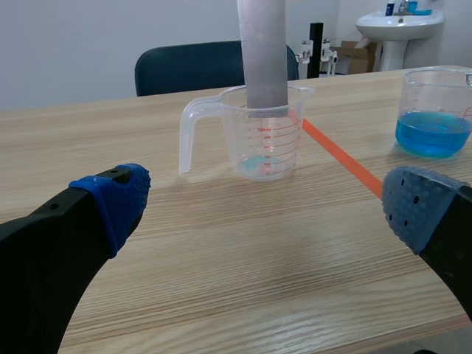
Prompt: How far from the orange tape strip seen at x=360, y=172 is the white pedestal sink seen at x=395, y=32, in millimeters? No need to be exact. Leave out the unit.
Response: 1648

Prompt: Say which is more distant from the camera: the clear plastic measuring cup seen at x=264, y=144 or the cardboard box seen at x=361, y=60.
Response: cardboard box

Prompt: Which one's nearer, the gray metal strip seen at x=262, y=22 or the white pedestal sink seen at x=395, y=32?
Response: gray metal strip

